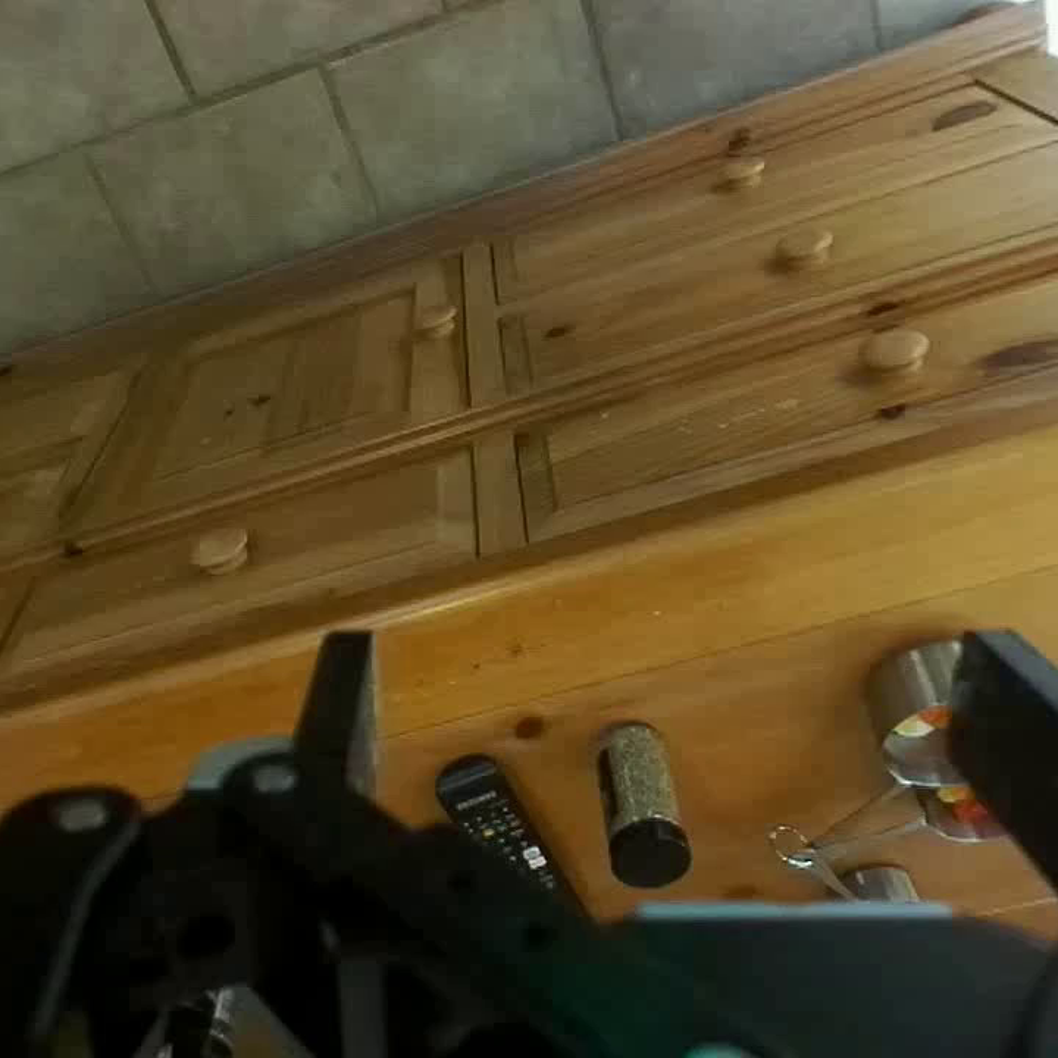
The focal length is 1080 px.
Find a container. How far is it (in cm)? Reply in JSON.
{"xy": [644, 805], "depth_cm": 59.1}
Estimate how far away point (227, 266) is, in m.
1.34
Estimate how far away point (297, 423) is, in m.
0.95
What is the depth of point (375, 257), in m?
1.24
